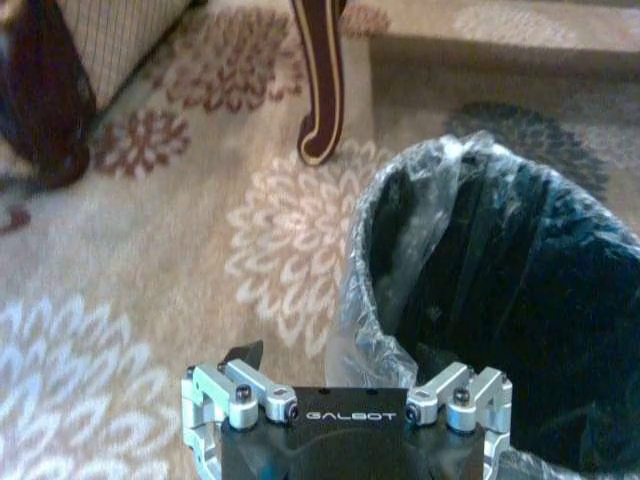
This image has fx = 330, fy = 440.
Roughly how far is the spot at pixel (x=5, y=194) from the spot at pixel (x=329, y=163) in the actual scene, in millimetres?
645mm
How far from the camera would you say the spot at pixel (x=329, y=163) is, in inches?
28.5in
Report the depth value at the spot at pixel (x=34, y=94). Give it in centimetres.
54.3cm
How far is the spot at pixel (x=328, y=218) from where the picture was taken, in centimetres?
63.3cm
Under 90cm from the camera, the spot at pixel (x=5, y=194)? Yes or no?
yes
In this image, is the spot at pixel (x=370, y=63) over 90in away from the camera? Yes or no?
no
